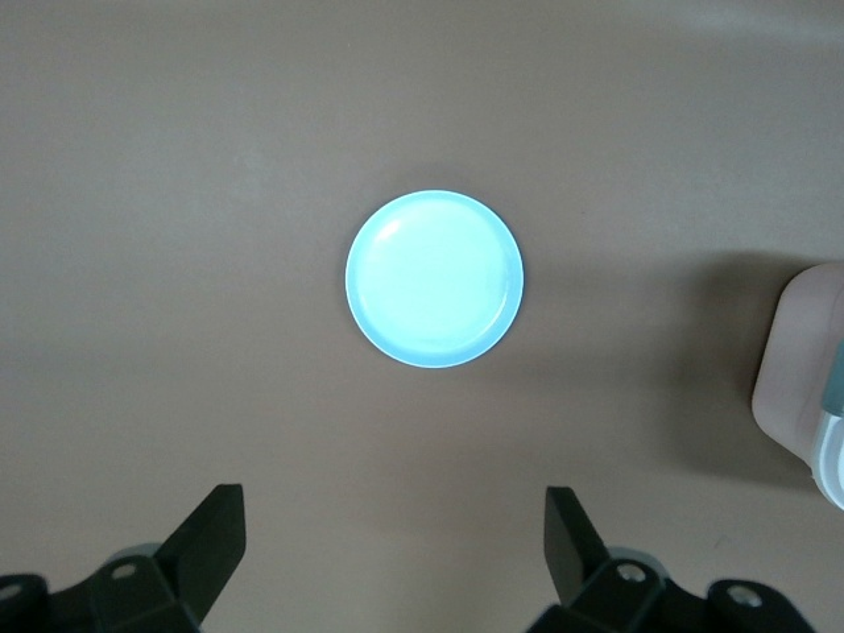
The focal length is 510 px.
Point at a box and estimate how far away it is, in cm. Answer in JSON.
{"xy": [805, 383], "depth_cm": 47.0}
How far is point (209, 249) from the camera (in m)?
0.55
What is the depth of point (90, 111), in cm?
52.7
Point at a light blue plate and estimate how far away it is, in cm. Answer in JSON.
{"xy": [437, 278], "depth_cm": 54.4}
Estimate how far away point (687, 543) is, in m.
0.60
